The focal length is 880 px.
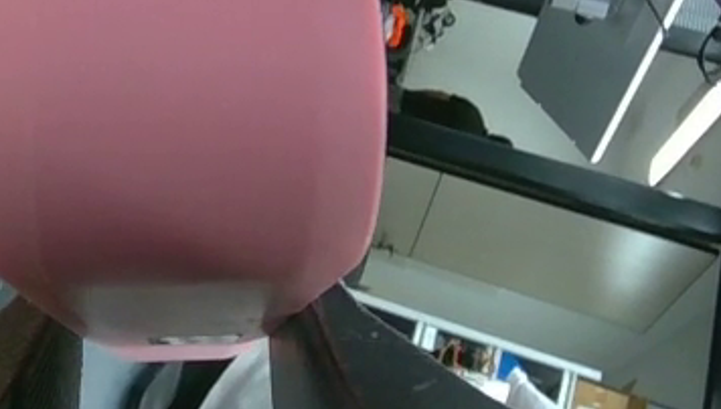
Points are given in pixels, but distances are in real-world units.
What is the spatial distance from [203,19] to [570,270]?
194.10 inches

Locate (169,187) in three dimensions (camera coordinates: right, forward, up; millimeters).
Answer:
(-14, 65, 1)

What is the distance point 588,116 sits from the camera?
1.242m

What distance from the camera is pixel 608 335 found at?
4.935 m

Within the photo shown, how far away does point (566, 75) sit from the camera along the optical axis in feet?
4.103

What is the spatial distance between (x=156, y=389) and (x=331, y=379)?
755 millimetres

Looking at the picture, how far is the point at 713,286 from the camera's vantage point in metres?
4.733

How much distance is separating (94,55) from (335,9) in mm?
18

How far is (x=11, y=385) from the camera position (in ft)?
0.266

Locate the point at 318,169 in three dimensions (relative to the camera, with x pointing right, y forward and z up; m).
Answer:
(-0.003, 0.066, 0.003)

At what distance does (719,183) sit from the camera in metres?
4.864

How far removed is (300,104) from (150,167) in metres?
0.012

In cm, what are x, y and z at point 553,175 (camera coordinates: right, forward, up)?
(99.5, 494.9, 16.5)

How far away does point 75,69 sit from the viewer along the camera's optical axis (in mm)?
60

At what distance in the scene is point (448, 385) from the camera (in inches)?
3.56

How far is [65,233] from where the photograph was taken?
66mm

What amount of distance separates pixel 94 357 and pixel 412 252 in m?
4.476
